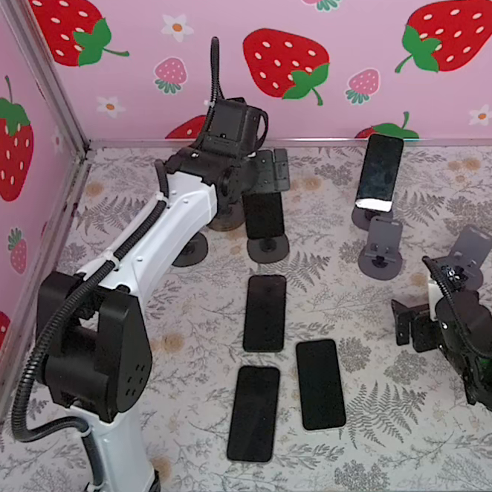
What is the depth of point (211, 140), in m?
0.705
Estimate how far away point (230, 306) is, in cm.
98.0
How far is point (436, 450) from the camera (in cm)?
82.6
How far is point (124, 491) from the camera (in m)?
0.614
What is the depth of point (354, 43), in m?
1.085
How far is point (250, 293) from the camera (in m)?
0.985
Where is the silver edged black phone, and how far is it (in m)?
(318, 377), 0.882 m
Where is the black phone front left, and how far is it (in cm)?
(265, 300), 96.6 cm
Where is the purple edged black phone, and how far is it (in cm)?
(256, 411), 86.3 cm
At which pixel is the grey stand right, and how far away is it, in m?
(473, 245), 0.951 m
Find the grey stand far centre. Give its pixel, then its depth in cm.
(364, 216), 110.6 cm
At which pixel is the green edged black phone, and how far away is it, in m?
(377, 186), 1.037 m
